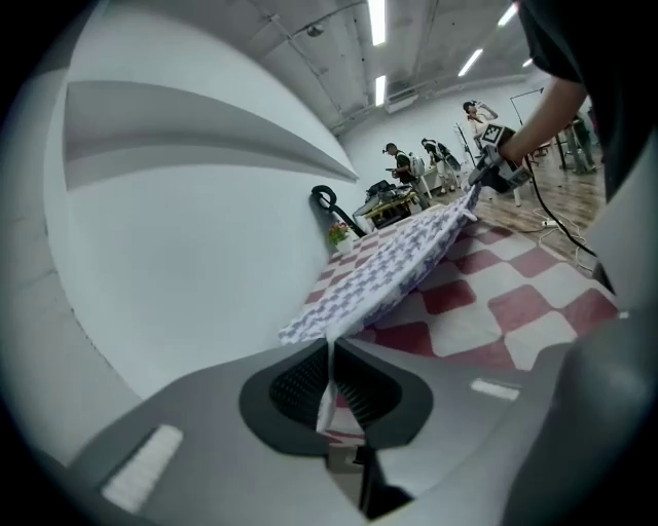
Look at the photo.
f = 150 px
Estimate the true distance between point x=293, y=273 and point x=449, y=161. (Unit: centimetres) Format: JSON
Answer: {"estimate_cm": 510}
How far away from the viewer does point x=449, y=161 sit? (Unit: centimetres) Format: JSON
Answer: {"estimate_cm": 312}
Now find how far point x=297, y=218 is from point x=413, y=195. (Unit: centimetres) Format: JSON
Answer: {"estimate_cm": 136}
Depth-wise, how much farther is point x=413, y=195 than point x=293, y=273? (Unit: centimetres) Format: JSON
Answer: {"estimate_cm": 87}
